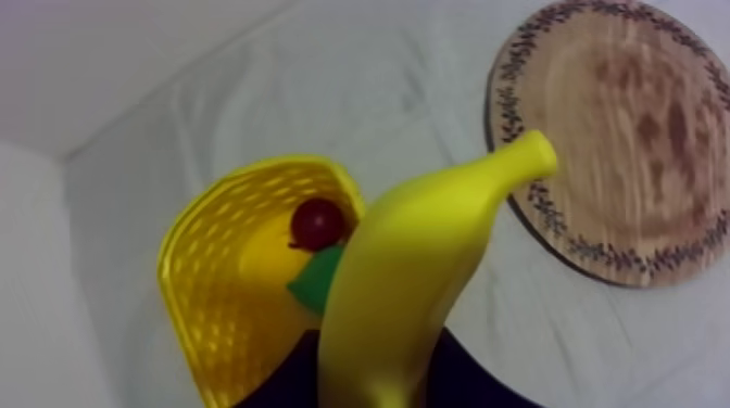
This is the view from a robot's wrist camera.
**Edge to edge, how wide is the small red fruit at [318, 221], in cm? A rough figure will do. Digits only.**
6

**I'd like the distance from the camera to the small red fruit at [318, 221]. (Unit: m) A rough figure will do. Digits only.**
0.38

